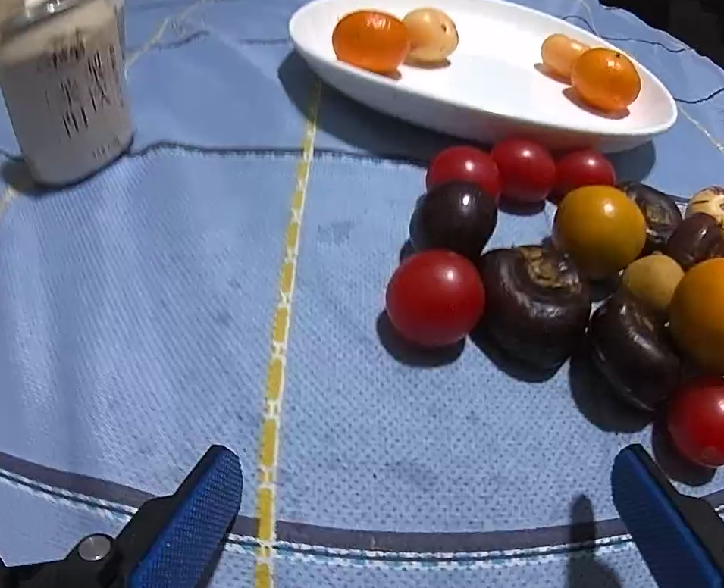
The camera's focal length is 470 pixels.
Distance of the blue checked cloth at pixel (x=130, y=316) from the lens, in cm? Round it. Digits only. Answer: 15
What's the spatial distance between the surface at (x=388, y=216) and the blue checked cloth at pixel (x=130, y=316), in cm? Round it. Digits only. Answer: 11
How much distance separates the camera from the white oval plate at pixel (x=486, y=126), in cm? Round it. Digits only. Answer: 19
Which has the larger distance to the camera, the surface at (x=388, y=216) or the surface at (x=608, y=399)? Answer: surface at (x=388, y=216)
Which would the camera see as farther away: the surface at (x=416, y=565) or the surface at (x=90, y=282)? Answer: surface at (x=90, y=282)
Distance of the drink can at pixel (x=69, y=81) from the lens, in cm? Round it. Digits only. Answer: 16
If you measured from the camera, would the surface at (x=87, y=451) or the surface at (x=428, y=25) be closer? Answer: surface at (x=87, y=451)
